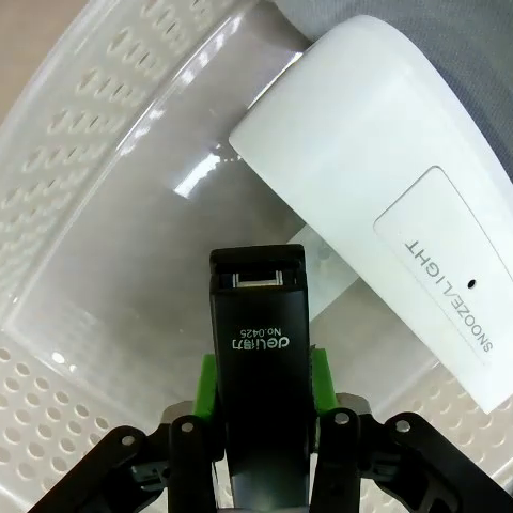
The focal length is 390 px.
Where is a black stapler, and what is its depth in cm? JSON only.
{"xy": [257, 354], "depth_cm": 10.8}
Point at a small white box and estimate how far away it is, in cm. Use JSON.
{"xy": [395, 192], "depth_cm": 8.7}
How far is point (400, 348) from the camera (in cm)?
18.1
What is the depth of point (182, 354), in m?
0.178
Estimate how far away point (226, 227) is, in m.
0.157
